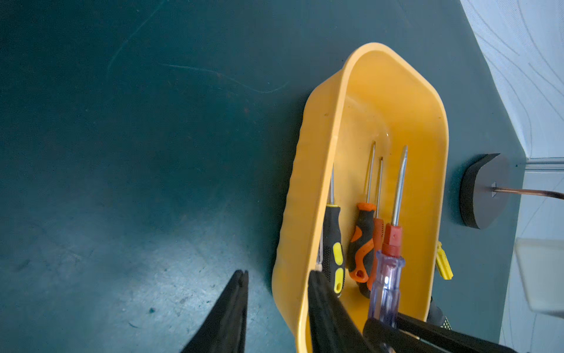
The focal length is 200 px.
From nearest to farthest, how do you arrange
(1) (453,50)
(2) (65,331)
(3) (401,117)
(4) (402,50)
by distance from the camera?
(2) (65,331) → (3) (401,117) → (4) (402,50) → (1) (453,50)

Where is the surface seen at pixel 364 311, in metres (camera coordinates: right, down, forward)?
(0.089, 0.137, 0.206)

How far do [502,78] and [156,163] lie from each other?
720 millimetres

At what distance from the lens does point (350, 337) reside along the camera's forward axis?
61 mm

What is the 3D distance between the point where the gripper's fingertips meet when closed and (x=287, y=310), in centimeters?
5.3

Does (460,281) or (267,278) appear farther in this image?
(460,281)

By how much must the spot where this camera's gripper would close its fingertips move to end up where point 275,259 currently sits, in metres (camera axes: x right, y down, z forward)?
(-0.004, 0.025, 0.089)

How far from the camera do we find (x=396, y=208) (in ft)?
0.617

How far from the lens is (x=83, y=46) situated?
120mm

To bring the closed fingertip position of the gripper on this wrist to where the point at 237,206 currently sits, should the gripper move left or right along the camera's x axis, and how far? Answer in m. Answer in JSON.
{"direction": "left", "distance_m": 0.036}

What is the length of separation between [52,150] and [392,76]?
0.832 feet

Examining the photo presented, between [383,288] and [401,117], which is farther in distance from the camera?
[401,117]

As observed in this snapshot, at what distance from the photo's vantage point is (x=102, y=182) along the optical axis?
0.125 meters

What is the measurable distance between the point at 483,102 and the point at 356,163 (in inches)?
16.54

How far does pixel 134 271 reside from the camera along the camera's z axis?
13.3 centimetres

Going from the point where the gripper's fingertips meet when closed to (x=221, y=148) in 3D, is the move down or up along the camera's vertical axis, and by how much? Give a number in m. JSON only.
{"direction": "up", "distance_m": 0.068}

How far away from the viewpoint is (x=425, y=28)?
0.308m

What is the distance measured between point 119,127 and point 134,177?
32 millimetres

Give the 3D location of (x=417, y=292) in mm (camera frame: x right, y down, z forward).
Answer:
(134, 110, 192)

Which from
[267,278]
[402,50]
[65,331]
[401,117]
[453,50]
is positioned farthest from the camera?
[453,50]

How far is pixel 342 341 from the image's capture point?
60mm

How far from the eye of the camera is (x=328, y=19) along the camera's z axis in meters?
0.212

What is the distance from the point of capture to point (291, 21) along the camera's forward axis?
190 mm

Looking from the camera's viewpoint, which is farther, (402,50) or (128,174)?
(402,50)

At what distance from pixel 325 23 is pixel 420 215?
0.703 ft

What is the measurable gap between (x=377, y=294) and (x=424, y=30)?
0.363m

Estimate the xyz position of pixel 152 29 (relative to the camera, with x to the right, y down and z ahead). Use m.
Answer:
(-0.089, -0.092, 0.136)
